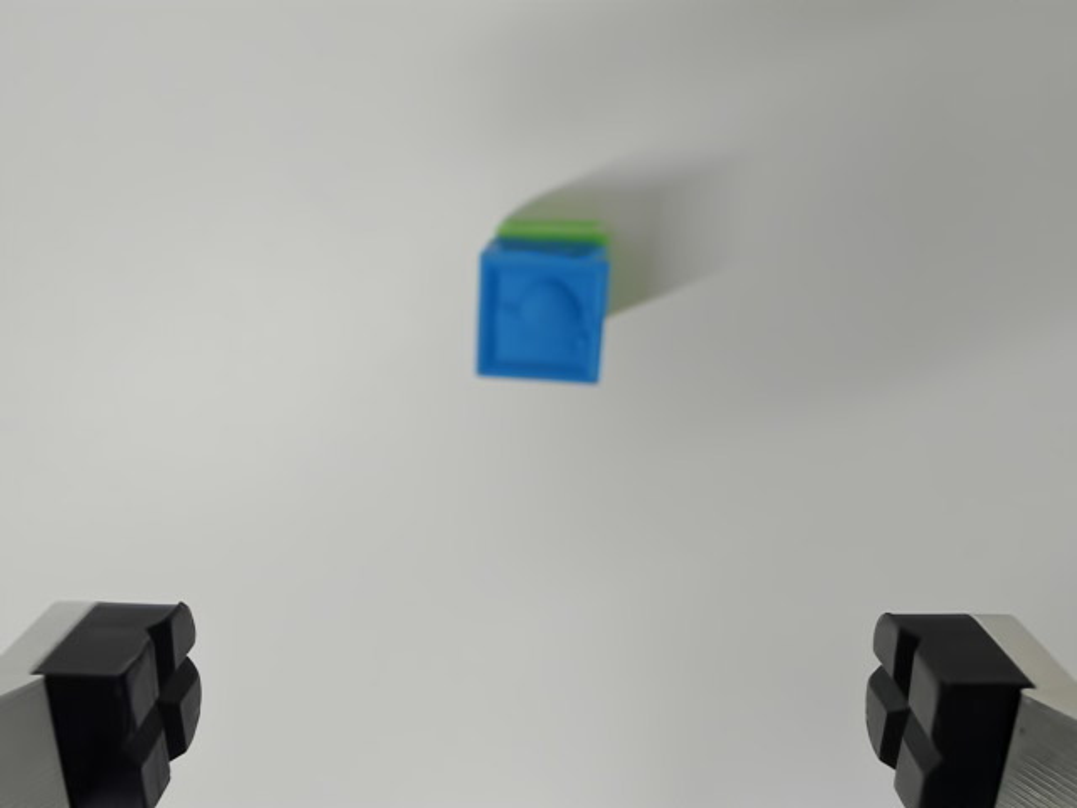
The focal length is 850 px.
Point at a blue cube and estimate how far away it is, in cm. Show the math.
Position in the image: (544, 287)
Opposite edges: (481, 307), (605, 314)
Apparent span = √((605 - 481)² + (314 - 307)²) = 124 px
Physical span ≈ 5.3 cm
Depth = focal length × physical span / apparent span = 850 × 5.3 / 124 = 36.3 cm
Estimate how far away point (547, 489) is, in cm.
49.3
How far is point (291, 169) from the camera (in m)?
0.443
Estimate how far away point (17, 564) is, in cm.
50.8
